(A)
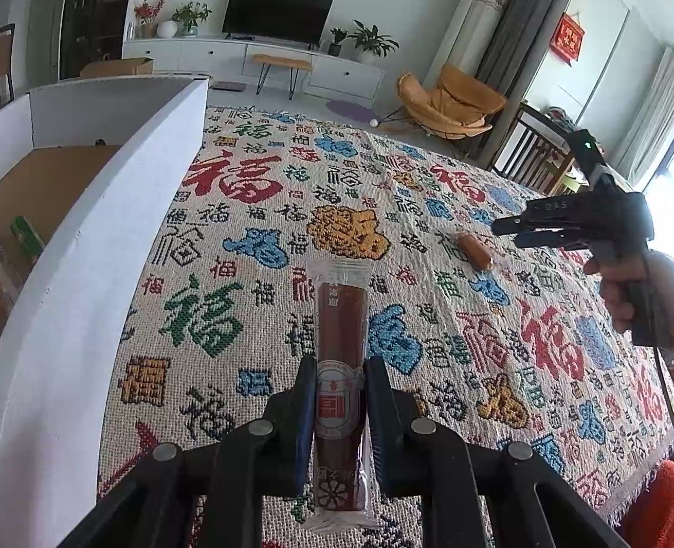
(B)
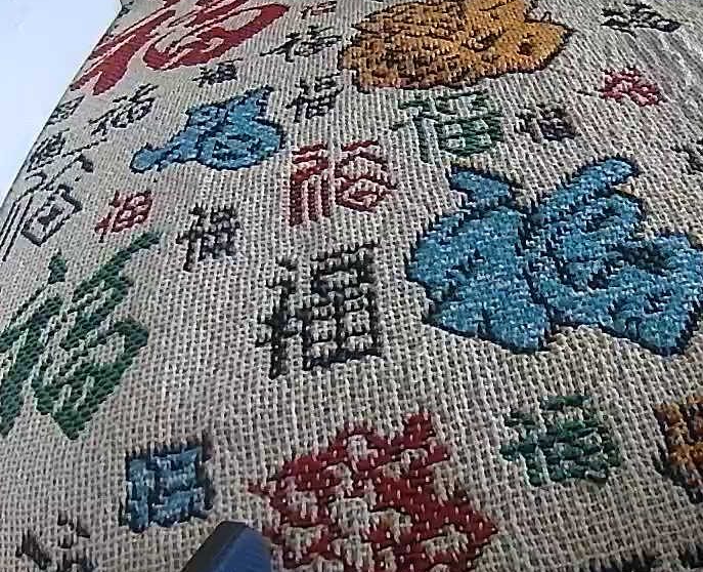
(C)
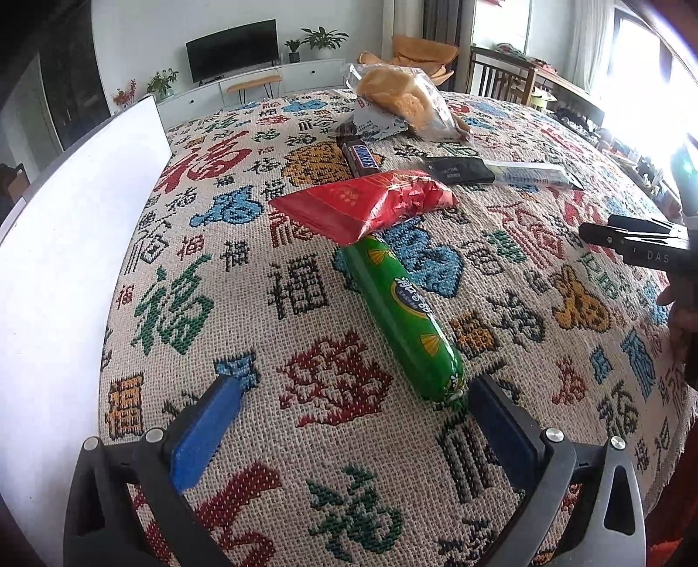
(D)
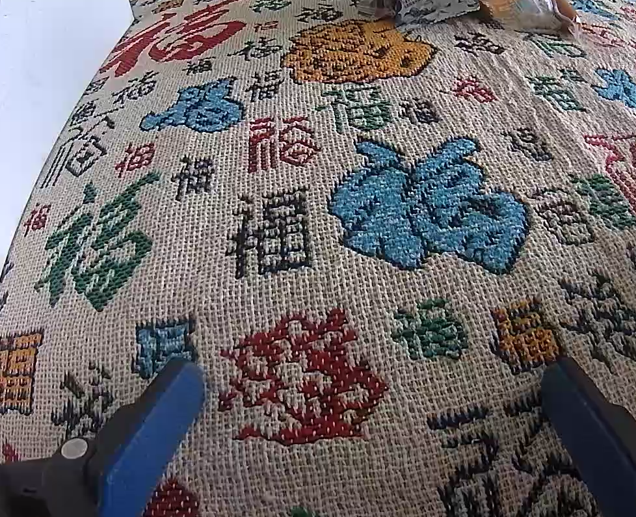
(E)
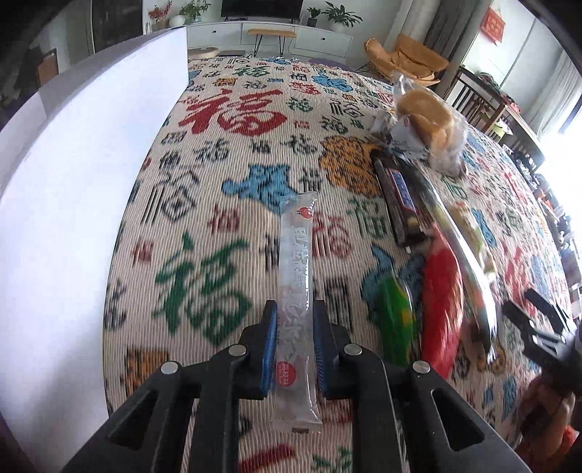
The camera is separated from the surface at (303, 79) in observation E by 11.3 inches.
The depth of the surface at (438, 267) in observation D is 5.0 inches.
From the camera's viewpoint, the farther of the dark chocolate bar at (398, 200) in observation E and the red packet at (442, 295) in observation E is the dark chocolate bar.
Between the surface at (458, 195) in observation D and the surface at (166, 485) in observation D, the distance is 5.6 inches.
